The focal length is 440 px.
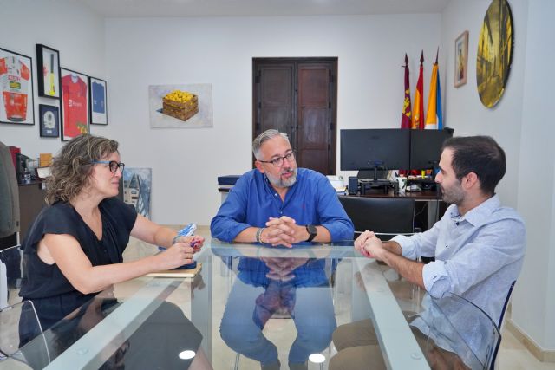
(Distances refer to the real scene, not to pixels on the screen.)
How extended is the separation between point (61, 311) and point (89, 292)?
0.17 metres

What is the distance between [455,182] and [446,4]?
4932 millimetres

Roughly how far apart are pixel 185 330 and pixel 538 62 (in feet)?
8.37

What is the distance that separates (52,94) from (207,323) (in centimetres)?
453

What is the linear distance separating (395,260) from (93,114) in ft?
18.0

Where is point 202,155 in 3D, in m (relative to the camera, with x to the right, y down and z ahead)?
(-1.11, -0.44, 6.50)

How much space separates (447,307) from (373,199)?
1.85 metres

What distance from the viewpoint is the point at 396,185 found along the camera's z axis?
13.1ft

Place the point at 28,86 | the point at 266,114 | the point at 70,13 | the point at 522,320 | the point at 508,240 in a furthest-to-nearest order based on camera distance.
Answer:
the point at 266,114 → the point at 70,13 → the point at 28,86 → the point at 522,320 → the point at 508,240

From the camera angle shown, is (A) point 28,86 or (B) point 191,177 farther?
(B) point 191,177

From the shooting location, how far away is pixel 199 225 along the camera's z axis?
6.58 m

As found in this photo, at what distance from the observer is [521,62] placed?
2.94 meters

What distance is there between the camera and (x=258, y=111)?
6.44 metres

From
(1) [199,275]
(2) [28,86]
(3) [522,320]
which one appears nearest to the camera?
(1) [199,275]

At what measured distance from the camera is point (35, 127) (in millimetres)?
4785

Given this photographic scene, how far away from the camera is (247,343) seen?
1.48m

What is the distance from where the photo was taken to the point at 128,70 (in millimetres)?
6477

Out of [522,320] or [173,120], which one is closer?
[522,320]

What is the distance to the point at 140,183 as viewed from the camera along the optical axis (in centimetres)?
661

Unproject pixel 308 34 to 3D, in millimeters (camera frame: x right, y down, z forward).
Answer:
(436, -2137, 6203)

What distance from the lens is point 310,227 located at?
213cm

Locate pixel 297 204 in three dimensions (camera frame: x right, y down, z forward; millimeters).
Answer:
(103, 101, 2316)
